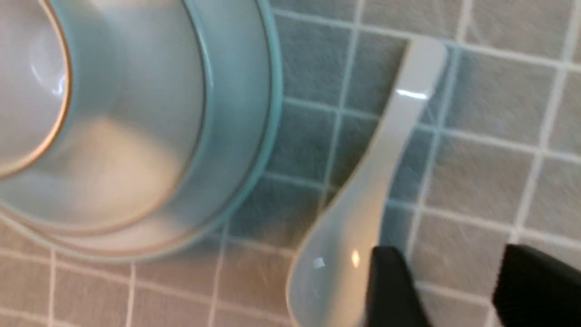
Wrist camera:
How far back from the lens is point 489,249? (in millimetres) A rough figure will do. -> The camera sees point 489,249 at a depth of 203 millimeters.
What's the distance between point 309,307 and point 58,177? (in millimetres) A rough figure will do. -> The straight-line distance between point 309,307 and point 58,177 is 136 millimeters.
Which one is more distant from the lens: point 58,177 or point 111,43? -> Ranking point 58,177 and point 111,43 by depth, the farther comes out as point 58,177.
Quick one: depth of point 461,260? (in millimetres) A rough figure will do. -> The distance between the lens and point 461,260 is 206 millimeters.
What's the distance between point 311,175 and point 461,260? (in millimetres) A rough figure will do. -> distance from point 311,175 to point 461,260 is roughly 86 millimeters
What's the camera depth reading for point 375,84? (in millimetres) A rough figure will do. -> Looking through the camera, point 375,84 is about 196 millimeters away.
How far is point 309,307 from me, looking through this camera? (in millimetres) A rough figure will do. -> The distance from the camera to point 309,307 comes out to 215 millimeters.
